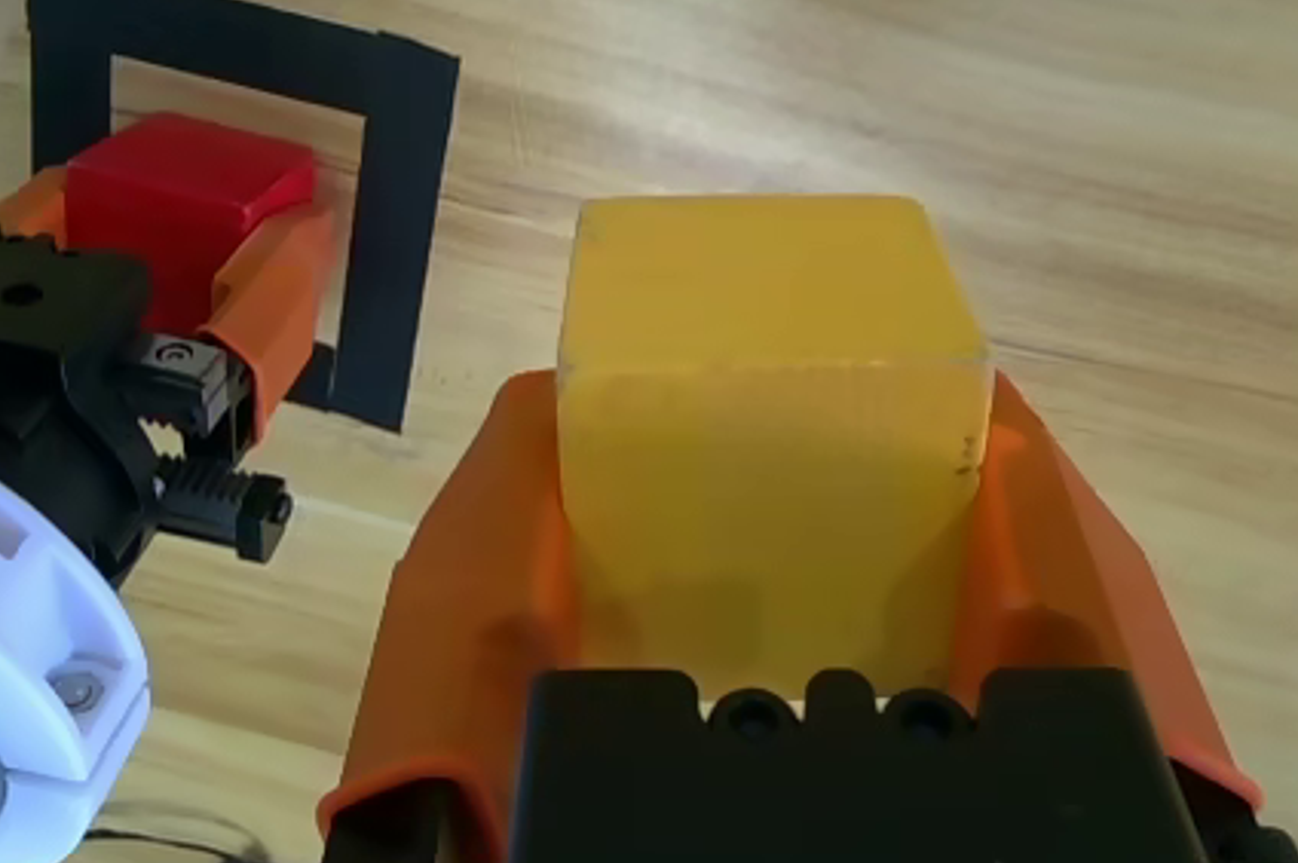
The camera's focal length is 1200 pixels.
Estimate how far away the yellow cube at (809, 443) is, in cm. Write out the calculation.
True size: about 4.1 cm
Edge pixels: (558, 443), (984, 443)
Size in the image = 984 - 558 = 426 px
Depth = focal length * true size / size in the image = 1200 * 4.1 / 426 = 11.5 cm
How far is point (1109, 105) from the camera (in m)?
0.261
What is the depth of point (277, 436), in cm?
32.0
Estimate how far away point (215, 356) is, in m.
0.210
